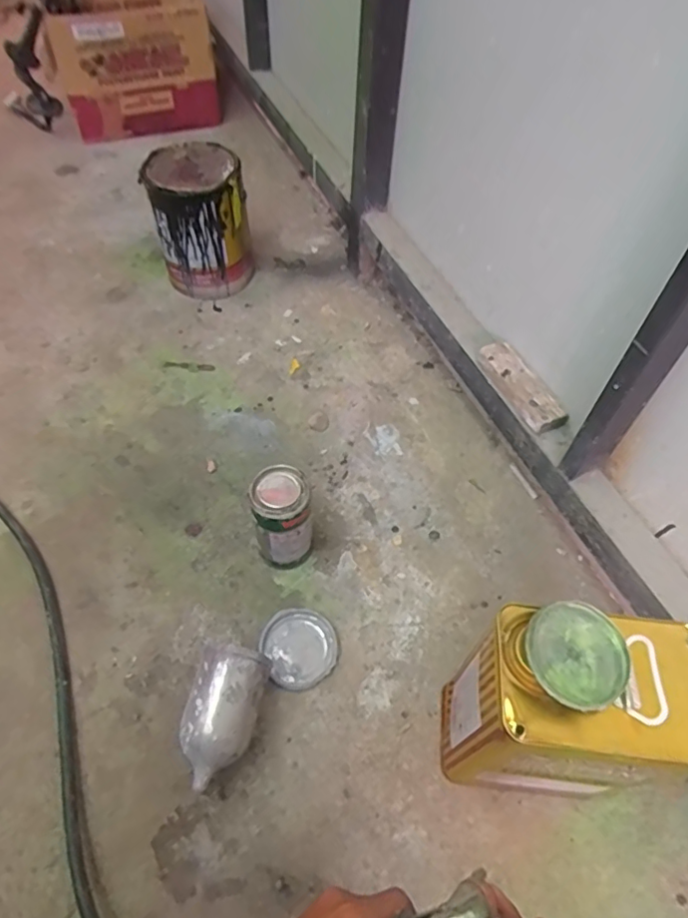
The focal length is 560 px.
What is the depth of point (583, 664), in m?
0.422
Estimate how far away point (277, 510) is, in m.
0.672
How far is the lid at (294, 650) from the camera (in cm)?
67.6
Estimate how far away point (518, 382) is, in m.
0.731
